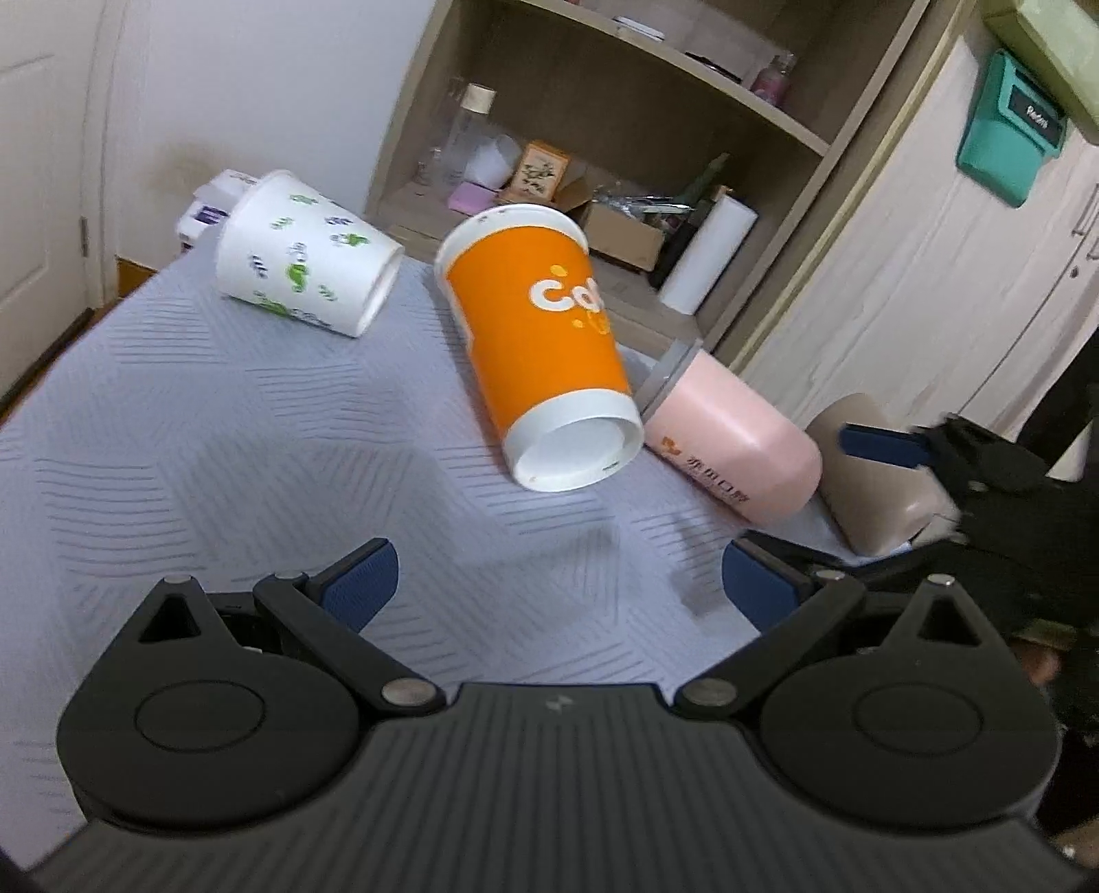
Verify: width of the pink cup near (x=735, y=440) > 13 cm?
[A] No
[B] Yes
A
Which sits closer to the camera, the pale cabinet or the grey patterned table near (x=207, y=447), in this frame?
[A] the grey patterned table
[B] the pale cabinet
A
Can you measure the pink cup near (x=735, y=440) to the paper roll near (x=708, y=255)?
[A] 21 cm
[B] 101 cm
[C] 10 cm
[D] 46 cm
D
